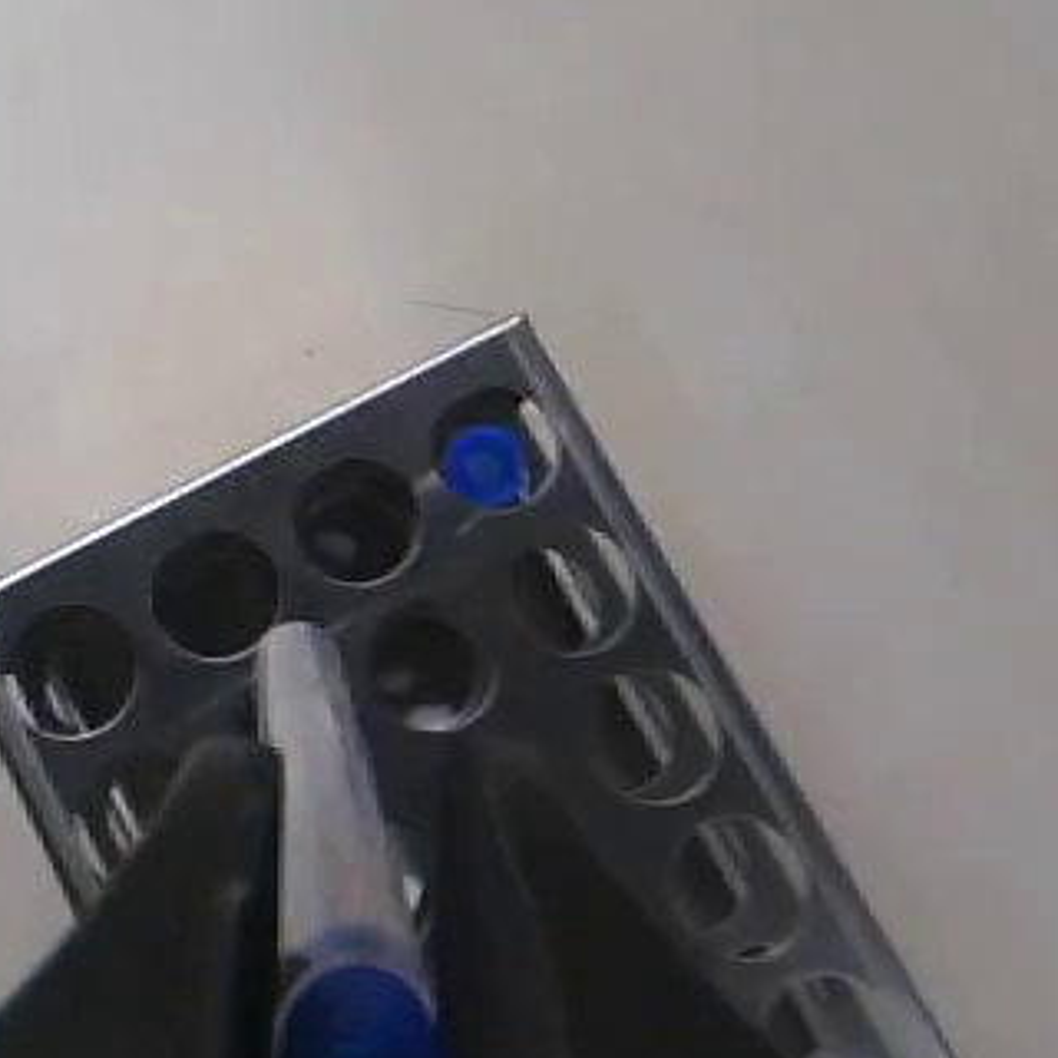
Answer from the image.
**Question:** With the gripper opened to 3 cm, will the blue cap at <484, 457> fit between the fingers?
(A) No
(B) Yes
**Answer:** (B) Yes

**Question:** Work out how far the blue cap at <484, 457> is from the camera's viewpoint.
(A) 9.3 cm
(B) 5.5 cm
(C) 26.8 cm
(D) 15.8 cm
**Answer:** (C) 26.8 cm

